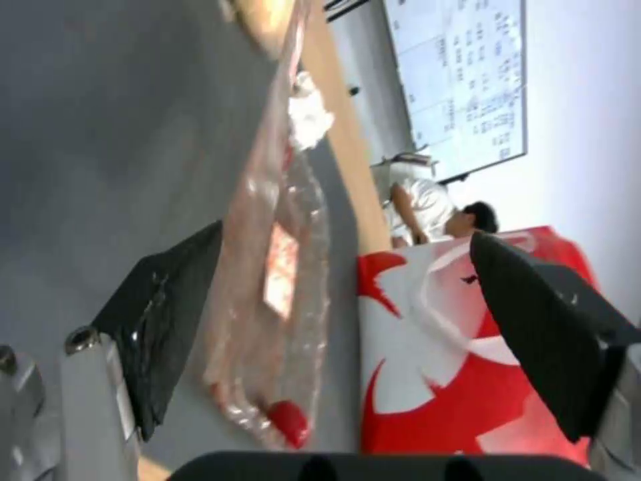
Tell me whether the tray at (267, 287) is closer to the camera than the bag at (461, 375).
Yep.
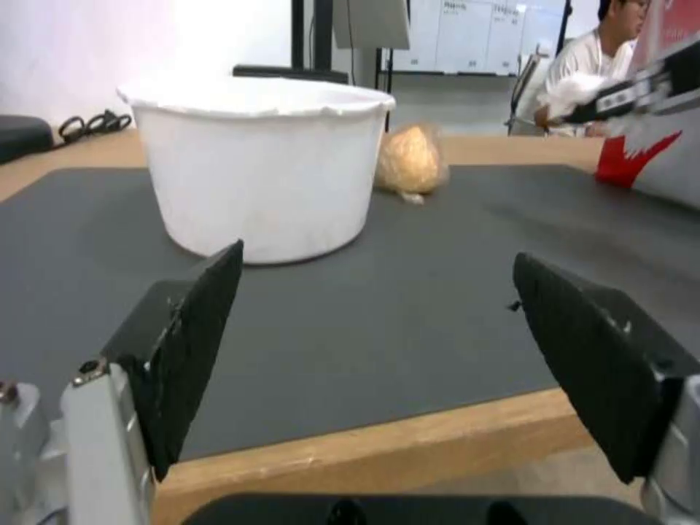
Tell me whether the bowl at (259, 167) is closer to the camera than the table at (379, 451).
Nope.
